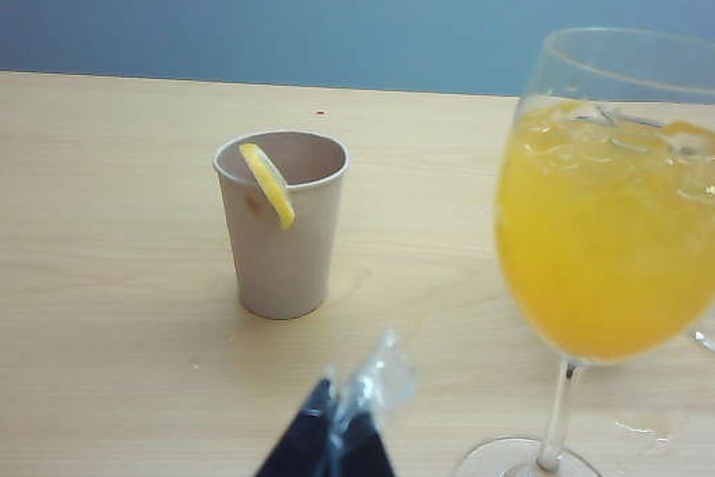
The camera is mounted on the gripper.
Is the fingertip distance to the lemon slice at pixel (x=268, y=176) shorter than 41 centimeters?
Yes
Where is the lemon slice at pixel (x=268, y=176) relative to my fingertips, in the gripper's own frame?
5.2 centimeters to the left / 6.8 centimeters down / 18.2 centimeters forward
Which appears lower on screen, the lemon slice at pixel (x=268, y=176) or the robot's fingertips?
The robot's fingertips
